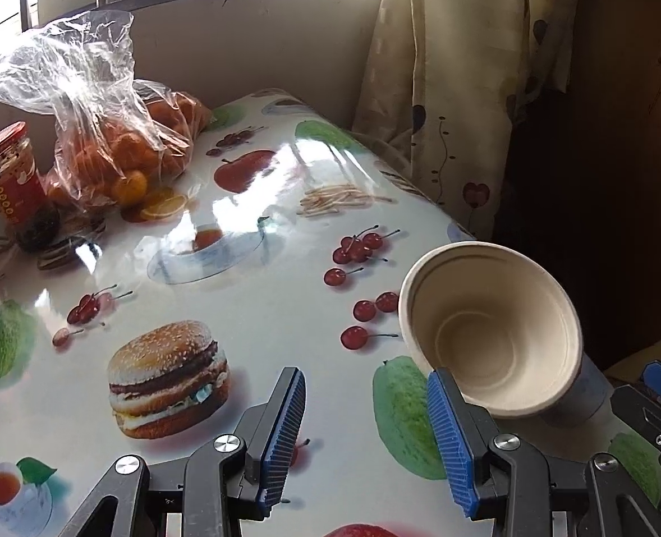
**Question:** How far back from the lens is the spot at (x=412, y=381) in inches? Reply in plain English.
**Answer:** The camera is 8.7 inches from the spot at (x=412, y=381).

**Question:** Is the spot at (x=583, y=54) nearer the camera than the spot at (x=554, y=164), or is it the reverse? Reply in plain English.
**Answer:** It's the spot at (x=583, y=54).

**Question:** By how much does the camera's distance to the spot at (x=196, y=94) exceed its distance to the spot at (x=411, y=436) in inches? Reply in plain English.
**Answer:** by 12.0 inches

